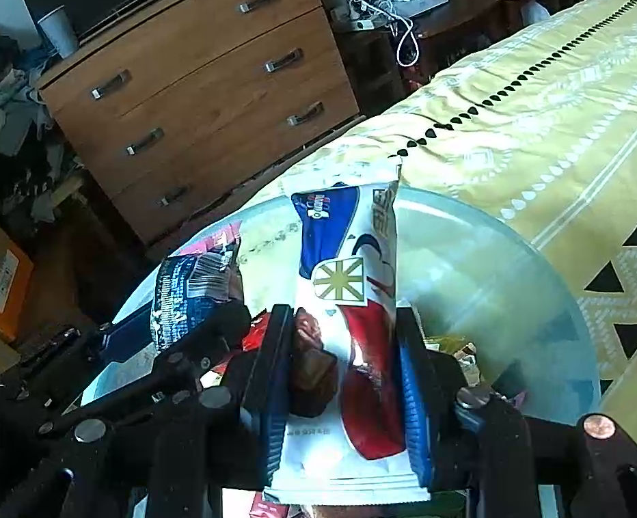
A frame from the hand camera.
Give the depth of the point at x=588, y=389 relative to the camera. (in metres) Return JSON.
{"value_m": 0.185}
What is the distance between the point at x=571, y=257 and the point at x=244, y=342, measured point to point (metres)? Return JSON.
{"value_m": 0.334}
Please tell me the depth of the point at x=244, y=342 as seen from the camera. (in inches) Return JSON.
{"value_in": 7.5}
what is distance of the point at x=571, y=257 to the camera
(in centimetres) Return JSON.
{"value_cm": 36.2}
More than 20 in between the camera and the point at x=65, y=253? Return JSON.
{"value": true}
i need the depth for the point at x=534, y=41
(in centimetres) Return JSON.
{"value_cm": 63.1}
